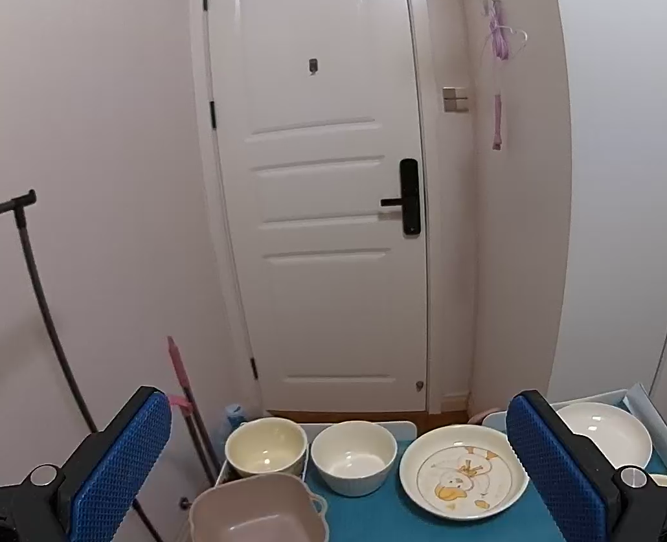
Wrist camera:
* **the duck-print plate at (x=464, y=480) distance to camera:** 50 cm.
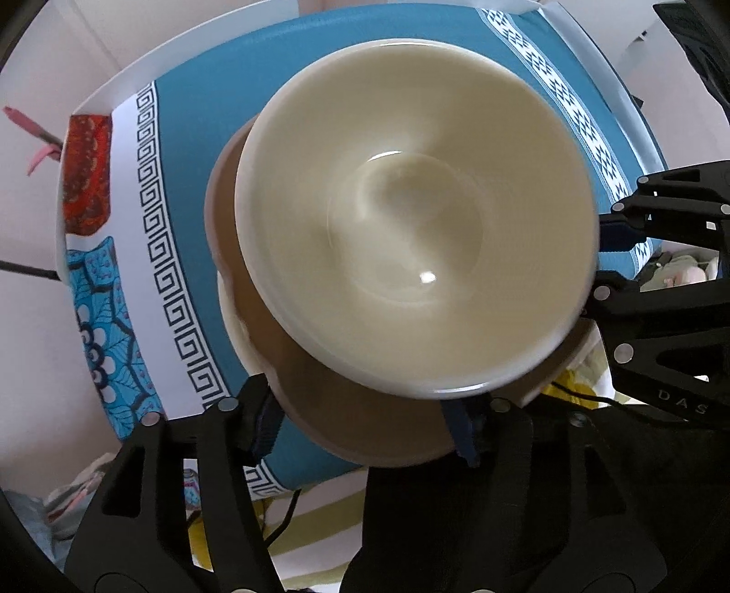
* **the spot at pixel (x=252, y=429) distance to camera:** 8 cm.
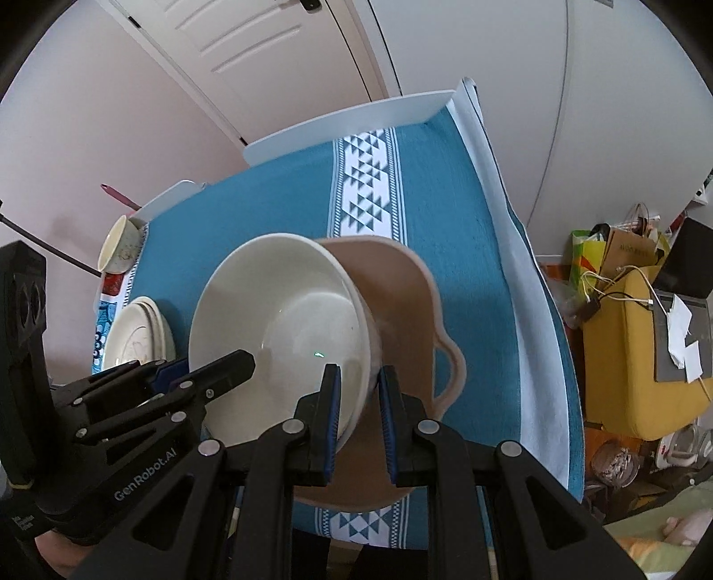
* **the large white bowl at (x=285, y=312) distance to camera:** 16 cm.
